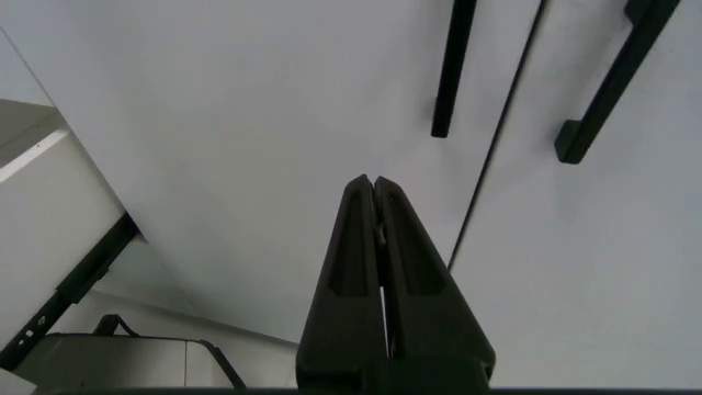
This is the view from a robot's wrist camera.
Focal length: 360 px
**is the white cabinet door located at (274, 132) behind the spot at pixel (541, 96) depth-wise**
Yep

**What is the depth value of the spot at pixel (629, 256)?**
10.2 inches

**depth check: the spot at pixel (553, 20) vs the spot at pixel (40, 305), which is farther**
The spot at pixel (40, 305)

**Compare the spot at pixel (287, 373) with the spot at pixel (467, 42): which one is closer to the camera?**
The spot at pixel (467, 42)

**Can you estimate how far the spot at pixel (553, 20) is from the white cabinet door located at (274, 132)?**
7.0 inches

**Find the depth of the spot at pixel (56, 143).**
13.1 inches

